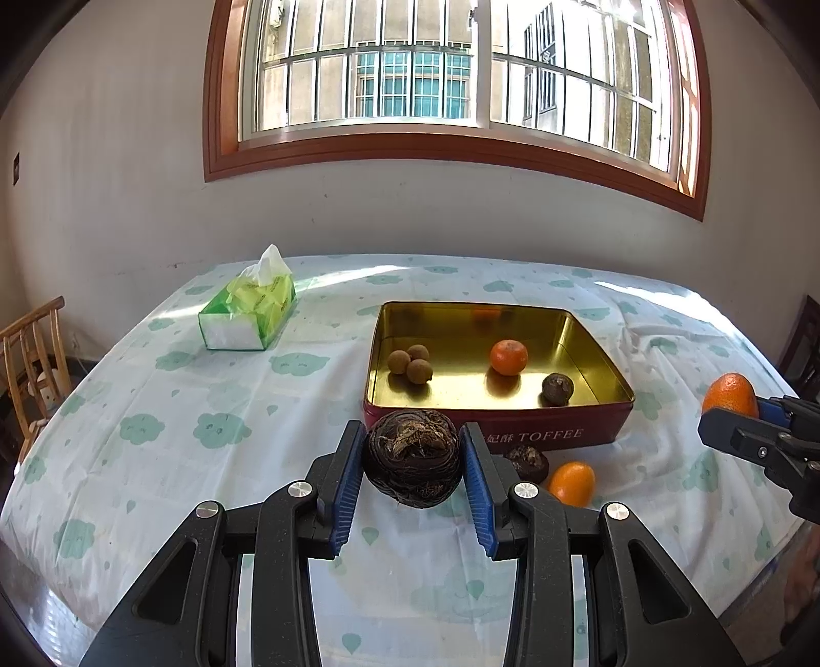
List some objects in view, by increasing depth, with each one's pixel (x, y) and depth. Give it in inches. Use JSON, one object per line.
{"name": "small brown longan", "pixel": [419, 371], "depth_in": 12.2}
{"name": "small brown longan", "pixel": [397, 361], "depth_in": 12.5}
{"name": "small brown longan", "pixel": [415, 351], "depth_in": 13.0}
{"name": "green tissue box", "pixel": [247, 314], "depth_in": 13.2}
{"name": "metal tin box", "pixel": [459, 338], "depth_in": 15.4}

